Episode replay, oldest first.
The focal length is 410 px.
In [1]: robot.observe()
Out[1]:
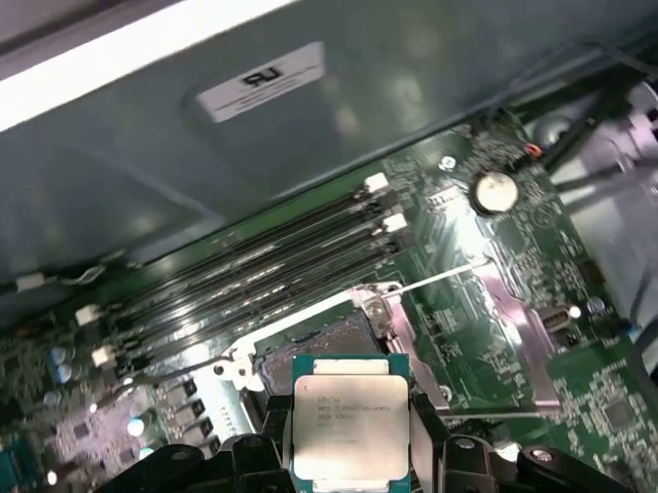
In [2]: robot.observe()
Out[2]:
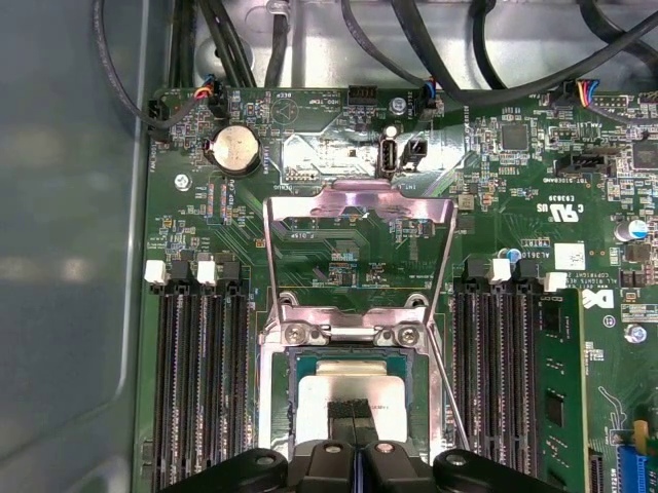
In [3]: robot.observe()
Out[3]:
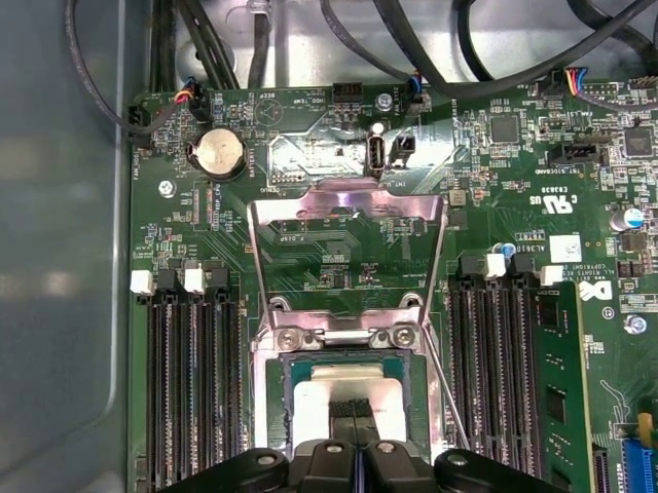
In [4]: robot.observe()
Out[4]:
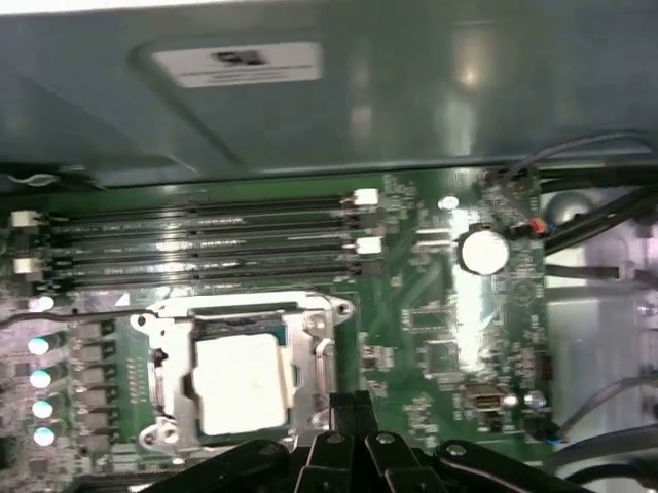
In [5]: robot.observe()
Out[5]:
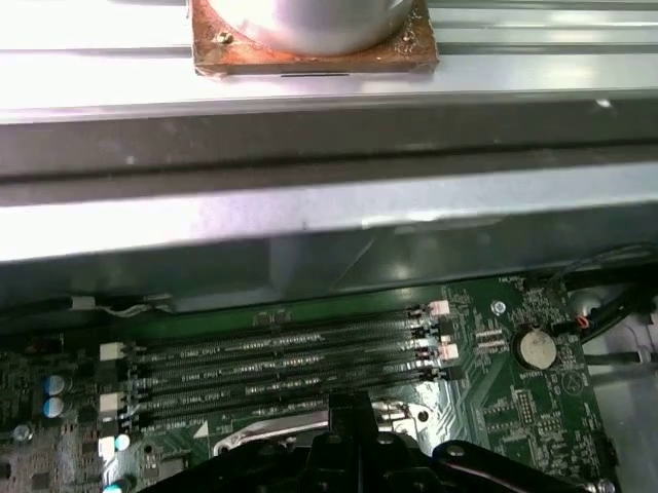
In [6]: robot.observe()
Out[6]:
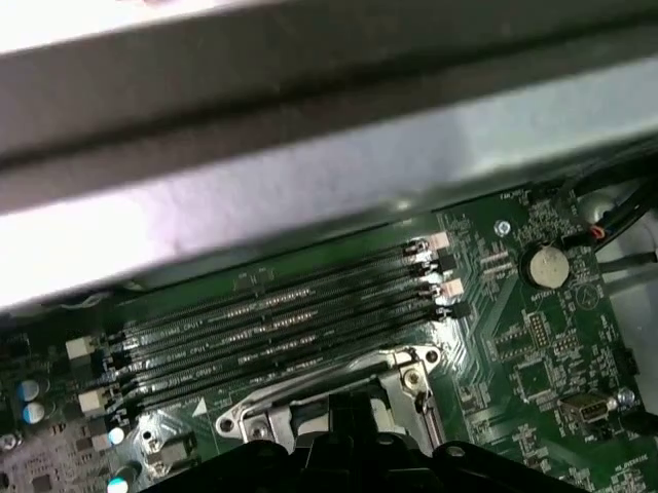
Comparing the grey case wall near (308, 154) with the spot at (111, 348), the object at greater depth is the spot at (111, 348).
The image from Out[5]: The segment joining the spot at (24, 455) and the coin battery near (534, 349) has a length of 24 cm.
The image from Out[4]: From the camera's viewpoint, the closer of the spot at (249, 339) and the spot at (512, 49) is the spot at (512, 49).
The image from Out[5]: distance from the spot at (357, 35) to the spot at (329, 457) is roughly 24 cm
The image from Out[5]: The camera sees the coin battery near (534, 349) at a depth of 21 cm.
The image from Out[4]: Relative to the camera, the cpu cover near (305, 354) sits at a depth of 18 cm.
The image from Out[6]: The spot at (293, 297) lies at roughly 18 cm from the camera.
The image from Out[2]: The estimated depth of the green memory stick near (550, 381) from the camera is 16 cm.
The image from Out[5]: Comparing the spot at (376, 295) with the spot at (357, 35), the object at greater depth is the spot at (357, 35).
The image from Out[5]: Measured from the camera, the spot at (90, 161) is 5 cm away.
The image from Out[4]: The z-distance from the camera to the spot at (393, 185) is 19 cm.
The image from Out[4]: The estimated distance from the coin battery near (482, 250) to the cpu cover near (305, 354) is 9 cm.
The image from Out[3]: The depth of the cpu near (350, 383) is 16 cm.
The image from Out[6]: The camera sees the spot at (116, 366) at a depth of 16 cm.
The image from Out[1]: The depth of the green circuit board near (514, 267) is 20 cm.
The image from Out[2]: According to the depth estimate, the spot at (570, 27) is 20 cm from the camera.
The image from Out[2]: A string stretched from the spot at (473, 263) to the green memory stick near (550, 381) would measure 5 cm.
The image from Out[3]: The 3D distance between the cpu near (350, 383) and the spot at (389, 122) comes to 11 cm.
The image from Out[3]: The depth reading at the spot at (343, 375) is 16 cm.
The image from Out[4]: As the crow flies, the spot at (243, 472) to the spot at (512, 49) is 11 cm.
